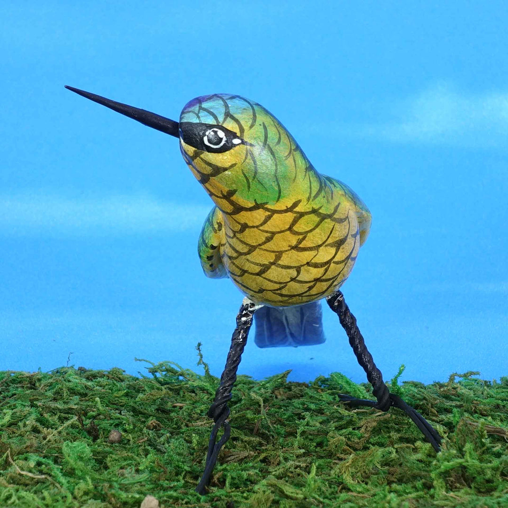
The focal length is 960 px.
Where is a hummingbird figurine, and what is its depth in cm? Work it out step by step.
Location: (270, 239)
Endpoints: (211, 95), (437, 449)
Span in pixels = √((437 - 211)² + (449 - 95)²) = 420 px
True span ≈ 9.3 cm
Distance = focal length × true span / span in pixels = 960 × 9.3 / 420 = 21.3 cm
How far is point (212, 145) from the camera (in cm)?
20.0
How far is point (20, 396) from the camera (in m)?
0.27
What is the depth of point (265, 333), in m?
0.26
